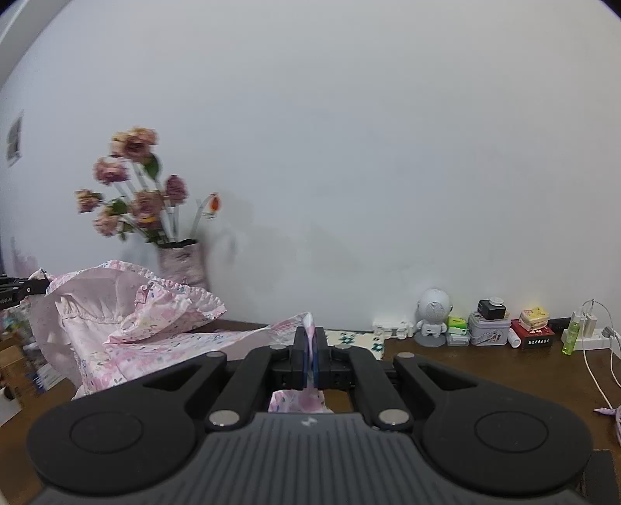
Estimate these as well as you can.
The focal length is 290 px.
**Question:** Please give distance of point (x=495, y=147) from point (x=124, y=212). Report lengths in cm.
**Answer:** 97.4 centimetres.

**Question:** please estimate depth for point (x=190, y=216)
Report lengths in cm.
**Answer:** 80.9 centimetres.

**Question:** Is point (x=374, y=253) more distant from the camera than 160 centimetres? Reply YES or NO.
**Answer:** NO.

